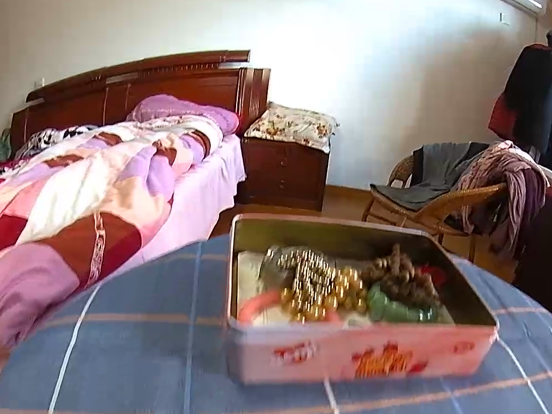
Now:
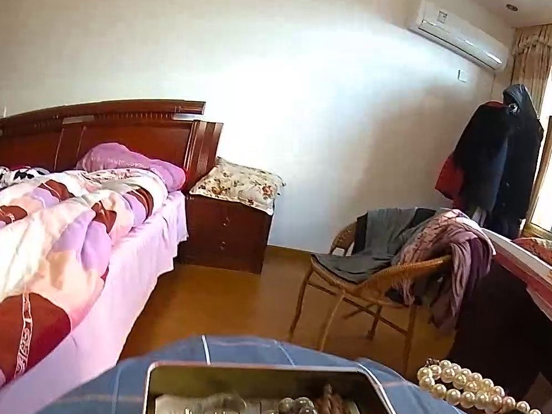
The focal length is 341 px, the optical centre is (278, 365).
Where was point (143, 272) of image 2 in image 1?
[206, 206]
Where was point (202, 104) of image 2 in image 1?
[247, 53]
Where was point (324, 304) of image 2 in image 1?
hidden
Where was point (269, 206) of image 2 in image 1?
[324, 144]
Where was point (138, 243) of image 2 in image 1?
[199, 179]
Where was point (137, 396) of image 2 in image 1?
[220, 254]
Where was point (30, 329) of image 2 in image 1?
[102, 240]
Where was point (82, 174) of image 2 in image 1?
[134, 125]
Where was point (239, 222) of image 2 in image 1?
[296, 162]
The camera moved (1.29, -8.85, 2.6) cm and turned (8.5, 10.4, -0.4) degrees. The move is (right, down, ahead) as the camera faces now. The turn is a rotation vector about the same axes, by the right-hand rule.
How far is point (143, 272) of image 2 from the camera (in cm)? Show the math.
Same point in image 1: (206, 206)
Lens distortion: too large to triangulate
Depth: about 118.9 cm
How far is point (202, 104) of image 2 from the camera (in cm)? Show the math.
Same point in image 1: (247, 53)
Lens distortion: too large to triangulate
Depth: about 167.3 cm
